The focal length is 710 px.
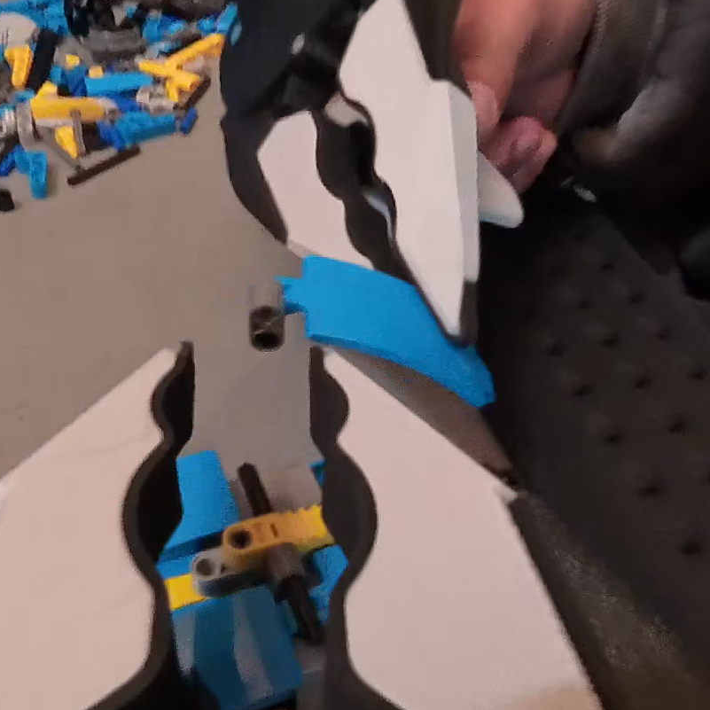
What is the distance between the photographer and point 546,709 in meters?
0.07

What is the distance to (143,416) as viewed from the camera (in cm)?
10.6

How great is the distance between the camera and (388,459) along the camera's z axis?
0.10m

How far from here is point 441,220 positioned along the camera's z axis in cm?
18.1

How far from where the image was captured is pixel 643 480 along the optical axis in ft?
0.79

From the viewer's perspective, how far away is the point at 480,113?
224mm

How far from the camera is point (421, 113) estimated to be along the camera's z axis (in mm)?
189
